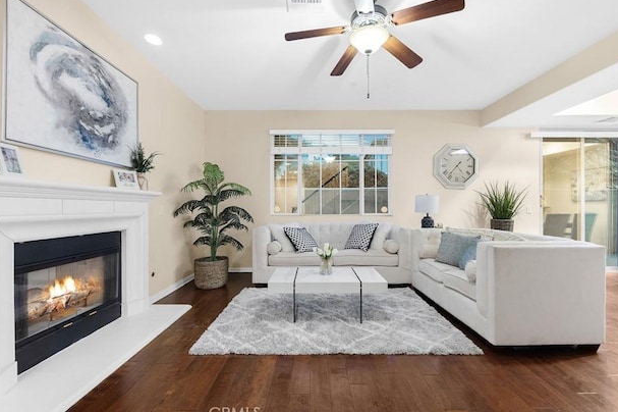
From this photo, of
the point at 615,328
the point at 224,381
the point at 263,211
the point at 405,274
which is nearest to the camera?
the point at 224,381

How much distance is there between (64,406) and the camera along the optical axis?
4.98 ft

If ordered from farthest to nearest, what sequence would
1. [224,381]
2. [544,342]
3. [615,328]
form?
[615,328] > [544,342] > [224,381]

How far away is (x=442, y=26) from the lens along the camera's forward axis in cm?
261

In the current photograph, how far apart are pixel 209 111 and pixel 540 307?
508cm

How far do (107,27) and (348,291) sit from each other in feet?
10.8

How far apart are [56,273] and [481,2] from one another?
13.1 feet

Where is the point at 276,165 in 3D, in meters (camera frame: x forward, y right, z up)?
(5.07, -0.59, 0.72)

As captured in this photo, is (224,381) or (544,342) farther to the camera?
(544,342)

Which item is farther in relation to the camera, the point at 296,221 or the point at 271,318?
the point at 296,221

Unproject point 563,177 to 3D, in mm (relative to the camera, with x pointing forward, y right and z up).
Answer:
(5016, 4476, 492)

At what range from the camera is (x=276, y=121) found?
16.2ft

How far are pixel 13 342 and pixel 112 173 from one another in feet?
4.92

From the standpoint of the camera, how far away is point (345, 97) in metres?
4.37

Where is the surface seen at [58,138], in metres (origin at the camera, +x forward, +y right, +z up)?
(2.08, -1.87, 0.51)

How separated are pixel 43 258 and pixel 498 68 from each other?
487cm

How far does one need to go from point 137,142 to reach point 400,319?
3.27 meters

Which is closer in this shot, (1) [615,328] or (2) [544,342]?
(2) [544,342]

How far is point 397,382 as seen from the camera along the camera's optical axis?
1.80 metres

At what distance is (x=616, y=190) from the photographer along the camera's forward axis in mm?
4961

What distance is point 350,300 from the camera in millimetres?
3237

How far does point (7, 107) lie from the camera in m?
1.74

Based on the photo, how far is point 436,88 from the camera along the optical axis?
4021 millimetres
